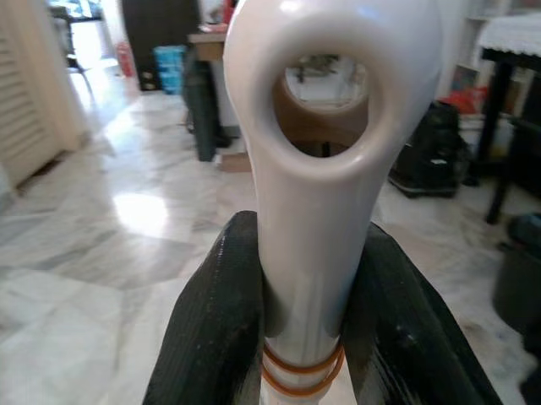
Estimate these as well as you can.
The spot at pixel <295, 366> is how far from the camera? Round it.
Its depth is about 9 centimeters.
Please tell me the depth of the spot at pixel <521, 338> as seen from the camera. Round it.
Maybe 91 centimeters.
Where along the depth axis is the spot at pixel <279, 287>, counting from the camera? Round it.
The camera is 7 centimeters from the spot at pixel <279, 287>.
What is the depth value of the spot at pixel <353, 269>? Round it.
About 7 centimeters from the camera.
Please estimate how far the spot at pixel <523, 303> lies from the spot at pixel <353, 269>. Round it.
I'd say 106 centimeters.
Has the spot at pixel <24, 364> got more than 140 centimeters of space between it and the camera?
No.
